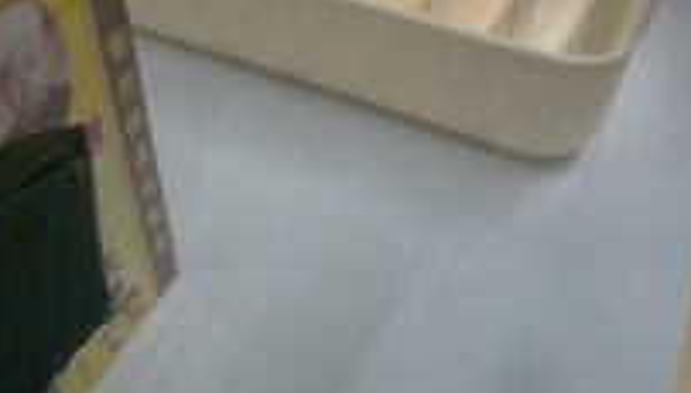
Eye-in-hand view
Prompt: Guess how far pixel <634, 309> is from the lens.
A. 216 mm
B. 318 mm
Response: A.

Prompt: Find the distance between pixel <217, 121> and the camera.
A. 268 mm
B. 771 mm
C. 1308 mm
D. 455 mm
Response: A.

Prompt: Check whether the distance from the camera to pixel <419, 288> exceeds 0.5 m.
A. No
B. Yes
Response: A.

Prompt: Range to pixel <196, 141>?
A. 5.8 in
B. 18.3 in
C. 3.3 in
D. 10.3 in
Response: D.

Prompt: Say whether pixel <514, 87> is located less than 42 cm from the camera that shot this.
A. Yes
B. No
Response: A.

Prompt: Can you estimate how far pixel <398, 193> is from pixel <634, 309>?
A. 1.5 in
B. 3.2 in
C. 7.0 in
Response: B.

